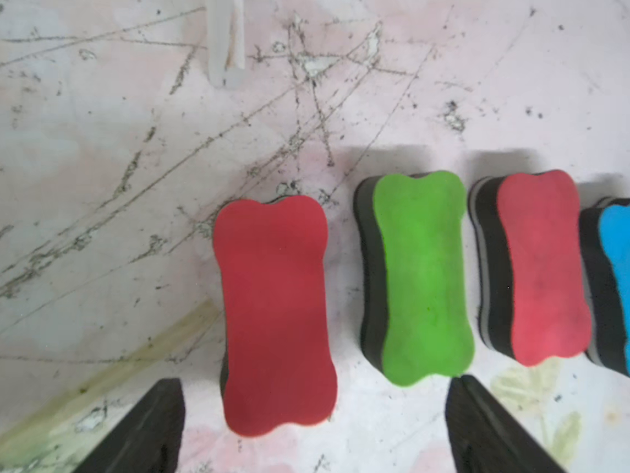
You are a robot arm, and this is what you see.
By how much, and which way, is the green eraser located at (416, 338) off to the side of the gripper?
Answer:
right by 3.6 cm
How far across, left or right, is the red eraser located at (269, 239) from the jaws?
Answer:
left by 1.5 cm
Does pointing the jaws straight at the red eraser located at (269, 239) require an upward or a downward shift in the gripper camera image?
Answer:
up
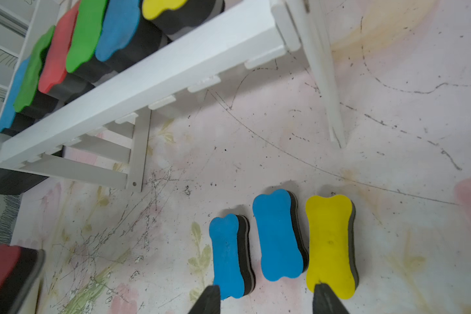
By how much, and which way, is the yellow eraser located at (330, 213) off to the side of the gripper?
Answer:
right by 5.2 cm
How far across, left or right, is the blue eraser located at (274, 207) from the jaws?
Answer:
right by 0.9 cm
